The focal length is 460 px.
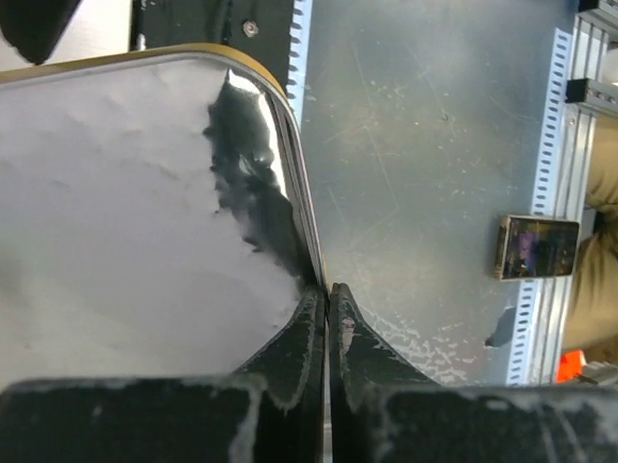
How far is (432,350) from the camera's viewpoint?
501 mm

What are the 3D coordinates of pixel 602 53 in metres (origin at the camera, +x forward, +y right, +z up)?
(0.592, 0.396, 0.240)

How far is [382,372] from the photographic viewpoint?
0.08m

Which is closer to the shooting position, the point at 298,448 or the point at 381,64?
the point at 298,448

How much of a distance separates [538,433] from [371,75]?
0.41 metres

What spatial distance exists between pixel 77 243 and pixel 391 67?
353mm

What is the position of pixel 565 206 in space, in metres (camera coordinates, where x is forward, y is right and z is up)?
(0.594, 0.343, 0.033)

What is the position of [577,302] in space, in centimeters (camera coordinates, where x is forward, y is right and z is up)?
(77.0, 46.6, -12.3)

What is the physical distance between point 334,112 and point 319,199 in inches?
2.99

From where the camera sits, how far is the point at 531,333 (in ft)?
1.96

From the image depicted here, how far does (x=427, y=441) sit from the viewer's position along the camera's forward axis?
3.2cm

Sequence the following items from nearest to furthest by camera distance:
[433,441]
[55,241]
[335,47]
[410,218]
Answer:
[433,441] < [55,241] < [335,47] < [410,218]

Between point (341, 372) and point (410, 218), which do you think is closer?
point (341, 372)

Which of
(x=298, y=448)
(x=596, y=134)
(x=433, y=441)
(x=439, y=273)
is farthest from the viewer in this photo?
(x=596, y=134)

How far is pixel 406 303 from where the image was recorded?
1.544 ft

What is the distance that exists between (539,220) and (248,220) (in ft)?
1.70

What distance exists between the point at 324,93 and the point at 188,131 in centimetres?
28.8

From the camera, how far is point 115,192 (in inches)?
5.01

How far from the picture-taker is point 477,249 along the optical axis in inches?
20.26

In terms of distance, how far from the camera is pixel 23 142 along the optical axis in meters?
0.12

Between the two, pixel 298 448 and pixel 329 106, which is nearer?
pixel 298 448

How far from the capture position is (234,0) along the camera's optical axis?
0.34 meters

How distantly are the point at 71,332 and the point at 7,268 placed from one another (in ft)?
0.09
